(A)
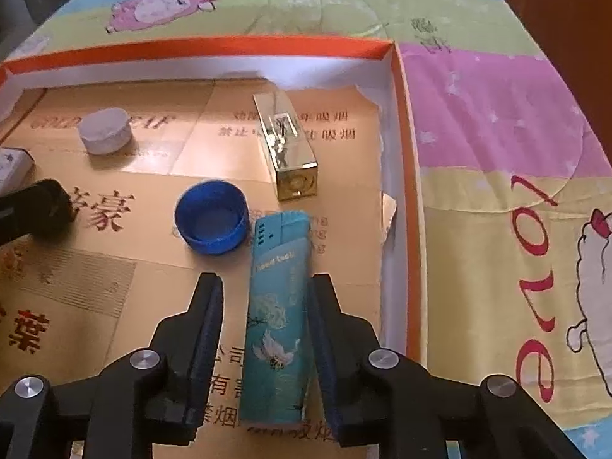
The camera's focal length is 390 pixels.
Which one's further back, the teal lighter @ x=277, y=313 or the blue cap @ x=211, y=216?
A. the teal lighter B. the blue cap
B
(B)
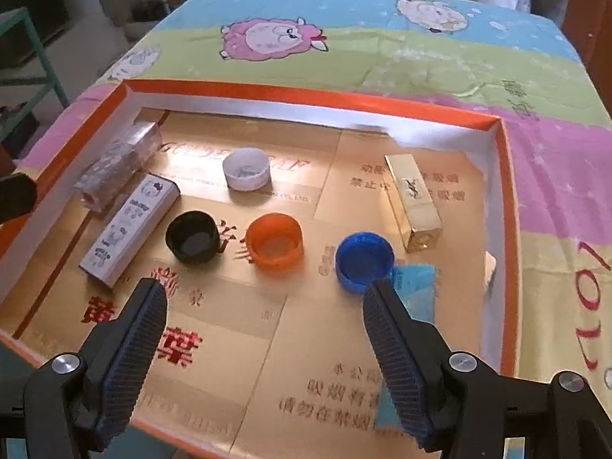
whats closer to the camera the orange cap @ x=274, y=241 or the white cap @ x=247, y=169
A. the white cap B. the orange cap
B
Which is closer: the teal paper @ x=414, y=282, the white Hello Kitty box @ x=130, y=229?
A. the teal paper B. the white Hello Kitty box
A
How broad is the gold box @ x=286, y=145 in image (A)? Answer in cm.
1.9 centimetres.
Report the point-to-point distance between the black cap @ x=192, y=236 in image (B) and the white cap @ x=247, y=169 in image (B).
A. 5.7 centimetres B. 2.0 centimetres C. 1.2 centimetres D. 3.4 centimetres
A
